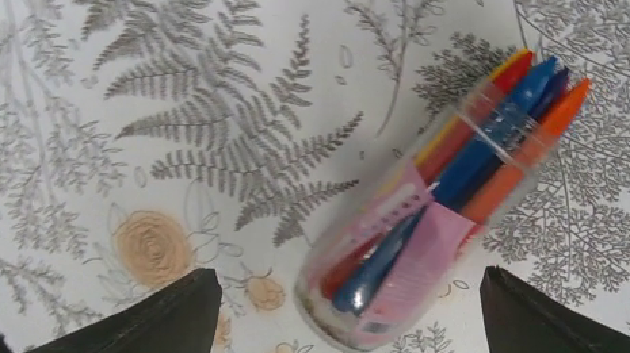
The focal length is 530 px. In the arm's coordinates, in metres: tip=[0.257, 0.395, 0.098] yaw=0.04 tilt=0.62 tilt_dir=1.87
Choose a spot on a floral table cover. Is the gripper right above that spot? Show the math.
Floral table cover: at (171, 69)
Going straight down, the gripper lands at: (370, 237)
Gap right in the picture ≈ -0.091 m
Gap up in the picture ≈ 0.056 m
Picture right, in the arm's axes = (cos(yaw), sin(yaw)) = (cos(0.04), sin(0.04)) = (0.999, 0.040)
Picture up, in the arm's axes = (-sin(yaw), cos(yaw)) = (-0.040, 0.999)
Move = gap right × picture right + gap up × picture up = -0.091 × (0.999, 0.040) + 0.056 × (-0.040, 0.999) = (-0.093, 0.052) m
Target = tip + move = (0.257, 0.395) + (-0.093, 0.052) = (0.164, 0.447) m
Distance to move = √((-0.093)² + 0.052²) = 0.107 m
Lined up (within 0.02 m)? 0.107 ≥ 0.02, so no
